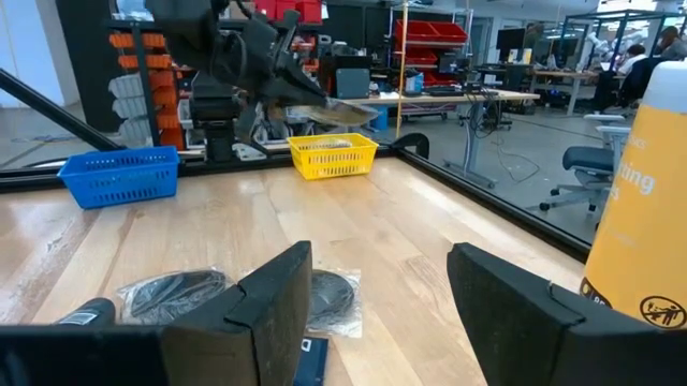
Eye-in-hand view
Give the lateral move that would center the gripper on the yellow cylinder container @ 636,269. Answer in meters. Right by 0.194 meters
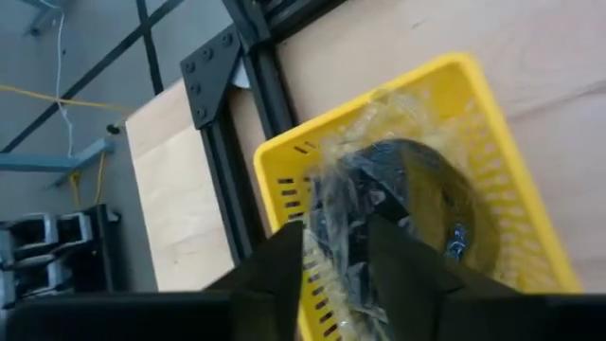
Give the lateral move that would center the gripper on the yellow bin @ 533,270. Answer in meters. Right by 0.084 meters
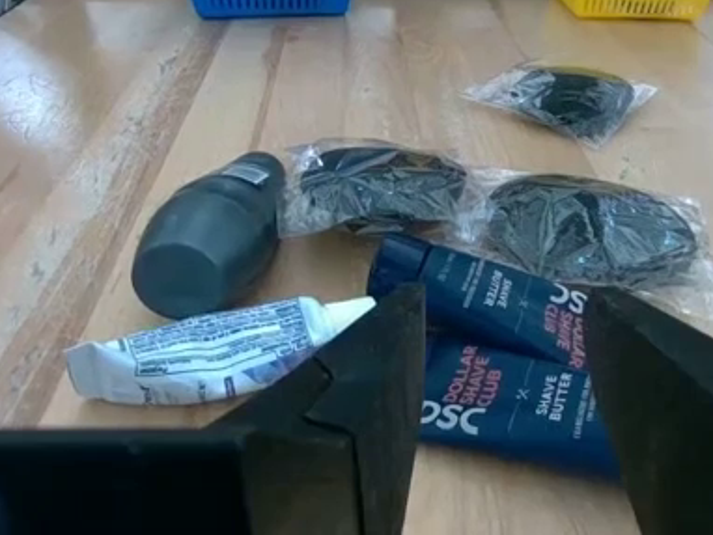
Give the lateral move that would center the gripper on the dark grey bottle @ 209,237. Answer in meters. Left by 0.091 meters
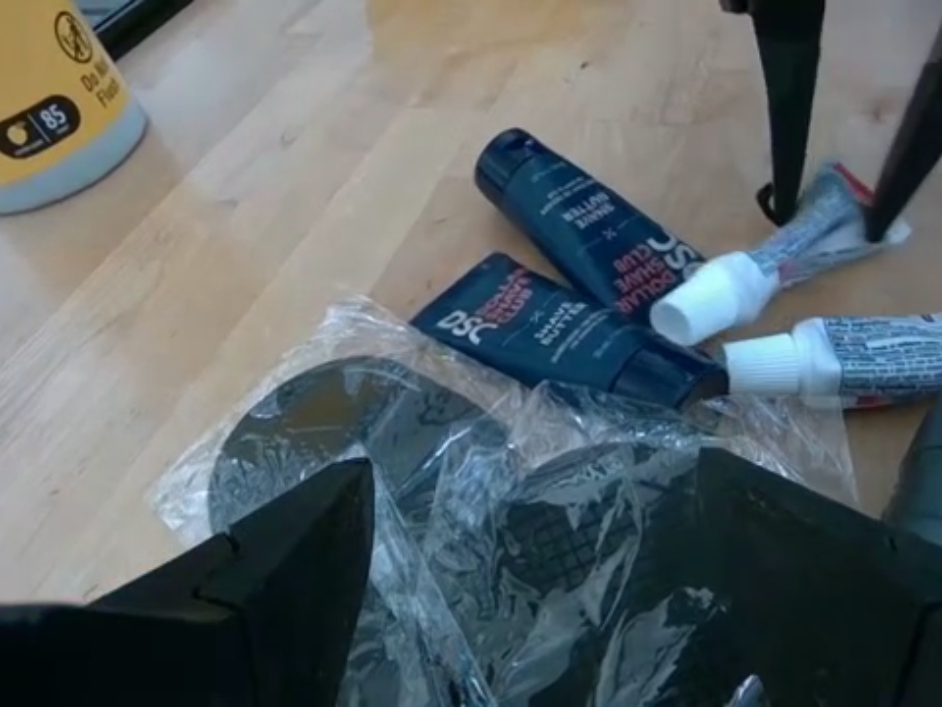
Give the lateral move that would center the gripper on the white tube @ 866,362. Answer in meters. Right by 0.088 meters
